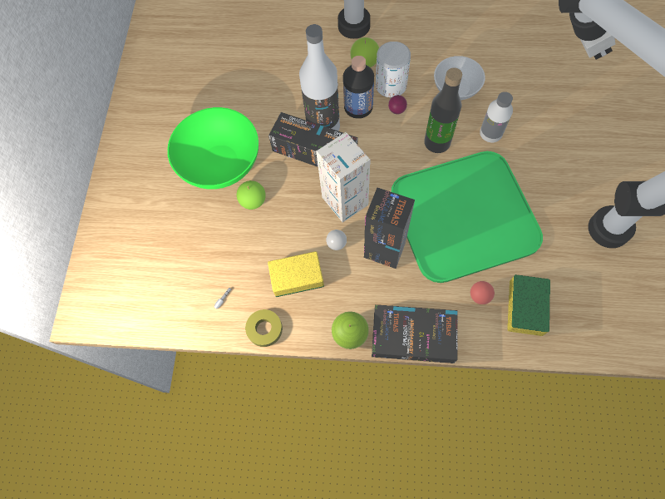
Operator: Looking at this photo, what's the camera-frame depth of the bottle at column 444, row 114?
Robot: 43.3 in
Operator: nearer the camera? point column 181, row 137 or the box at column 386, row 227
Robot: The box at column 386, row 227
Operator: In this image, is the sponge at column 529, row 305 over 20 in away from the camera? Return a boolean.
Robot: True
